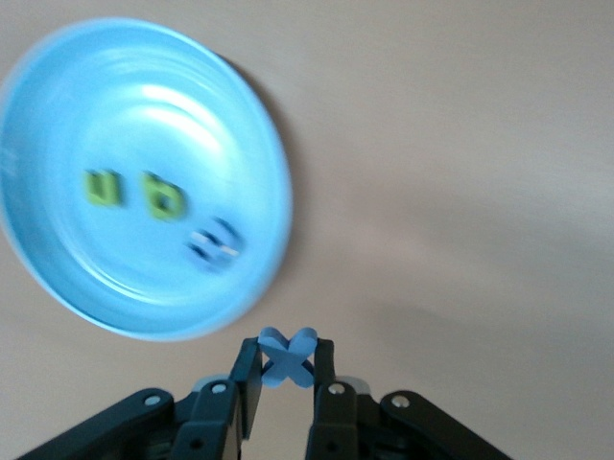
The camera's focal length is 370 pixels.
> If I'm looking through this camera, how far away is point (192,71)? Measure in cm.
I'd say 21.7cm.
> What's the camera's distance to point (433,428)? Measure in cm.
The depth is 9.7cm.
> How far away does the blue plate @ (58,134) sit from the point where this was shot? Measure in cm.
24.4cm from the camera.
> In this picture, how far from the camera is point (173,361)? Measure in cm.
The camera is 28.6cm from point (173,361).
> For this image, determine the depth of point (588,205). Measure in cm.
Point (588,205) sits about 21.8cm away.
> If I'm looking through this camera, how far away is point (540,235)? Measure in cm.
Around 22.6cm.
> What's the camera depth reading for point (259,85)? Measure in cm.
Maybe 22.8cm.
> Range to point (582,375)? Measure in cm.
It's 24.3cm away.
